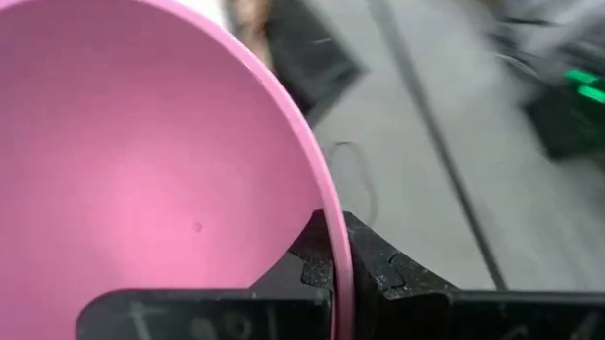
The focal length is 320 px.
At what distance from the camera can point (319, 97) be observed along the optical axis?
0.901 m

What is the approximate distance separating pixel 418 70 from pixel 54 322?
2212 millimetres

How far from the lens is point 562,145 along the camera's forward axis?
7.213ft

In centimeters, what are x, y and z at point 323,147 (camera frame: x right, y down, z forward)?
(10.0, -10.6, 154.1)

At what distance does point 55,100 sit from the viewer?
0.402ft

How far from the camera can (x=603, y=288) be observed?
6.775 ft

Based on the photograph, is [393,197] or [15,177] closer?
[15,177]

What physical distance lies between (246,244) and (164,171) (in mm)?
46

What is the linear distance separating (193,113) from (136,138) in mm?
30

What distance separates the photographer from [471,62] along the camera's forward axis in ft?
7.611

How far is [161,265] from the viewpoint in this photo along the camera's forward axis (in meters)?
0.140

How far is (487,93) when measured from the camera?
227.0cm

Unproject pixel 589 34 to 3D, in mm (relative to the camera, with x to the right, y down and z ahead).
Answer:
(1979, -935, 2187)

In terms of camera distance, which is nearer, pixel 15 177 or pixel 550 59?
pixel 15 177

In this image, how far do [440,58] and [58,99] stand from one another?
8.003 ft

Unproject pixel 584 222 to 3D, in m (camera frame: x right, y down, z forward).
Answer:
(1.974, 0.365, 2.215)

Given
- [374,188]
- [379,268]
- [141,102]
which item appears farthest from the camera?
[374,188]

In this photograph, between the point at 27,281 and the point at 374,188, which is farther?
the point at 374,188

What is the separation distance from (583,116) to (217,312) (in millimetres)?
2781

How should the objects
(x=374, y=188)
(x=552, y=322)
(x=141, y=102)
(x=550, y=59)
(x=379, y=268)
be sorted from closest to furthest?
(x=552, y=322)
(x=379, y=268)
(x=141, y=102)
(x=374, y=188)
(x=550, y=59)

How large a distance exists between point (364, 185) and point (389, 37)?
42.30 inches

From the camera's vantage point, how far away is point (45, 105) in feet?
0.403

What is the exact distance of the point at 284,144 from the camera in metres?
0.110
